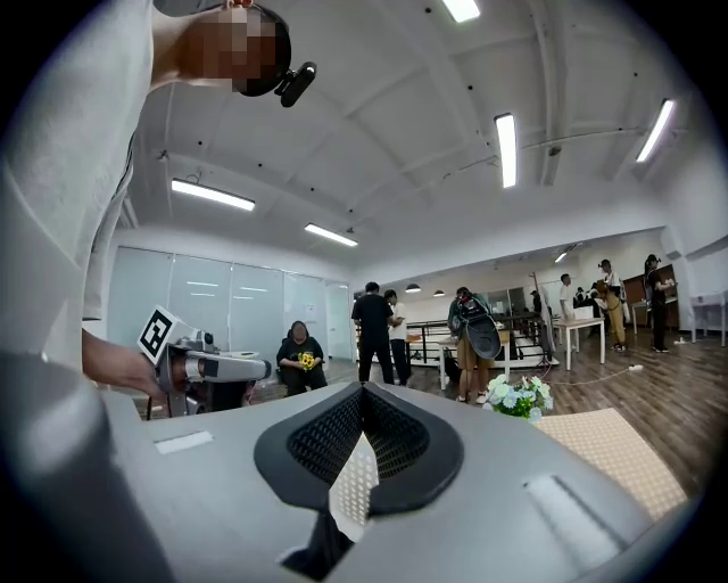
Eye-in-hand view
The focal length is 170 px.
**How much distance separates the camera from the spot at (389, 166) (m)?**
2.50 m.

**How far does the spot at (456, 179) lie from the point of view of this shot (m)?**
2.60 m.

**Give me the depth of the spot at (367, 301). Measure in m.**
2.34 m.

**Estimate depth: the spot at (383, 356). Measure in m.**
2.27 m.

